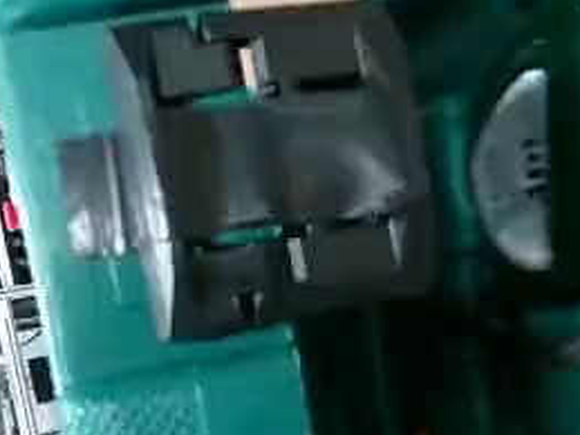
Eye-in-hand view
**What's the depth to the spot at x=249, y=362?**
The camera is 0.125m from the spot at x=249, y=362.

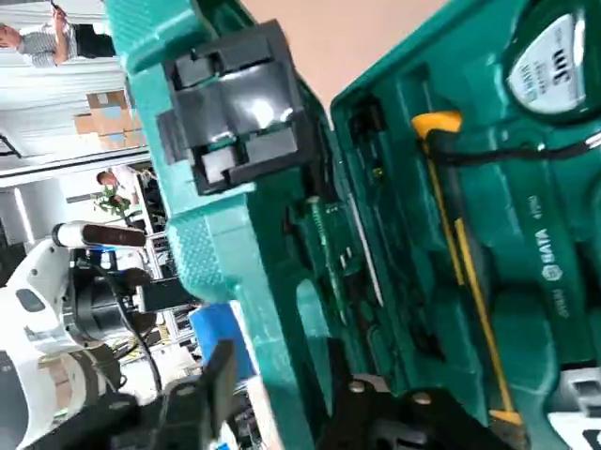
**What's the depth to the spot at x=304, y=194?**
The camera is 0.180m from the spot at x=304, y=194.

